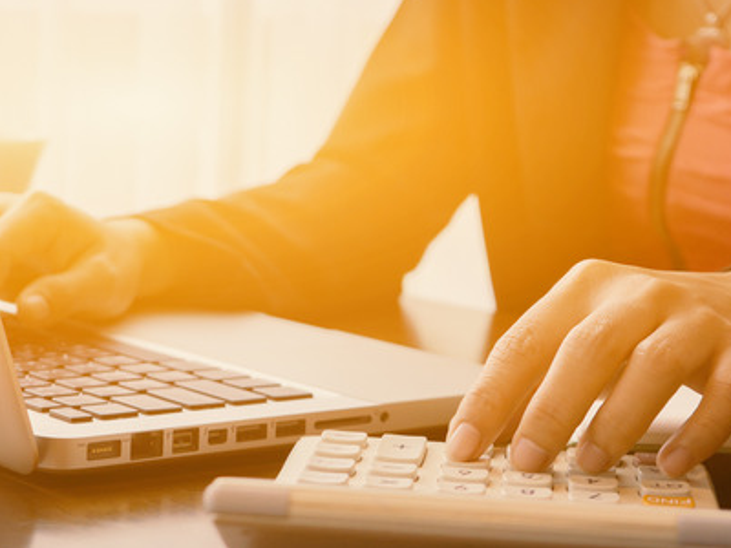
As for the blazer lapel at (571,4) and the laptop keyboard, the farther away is the blazer lapel.
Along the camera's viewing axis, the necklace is one hundred forty-three centimetres out.
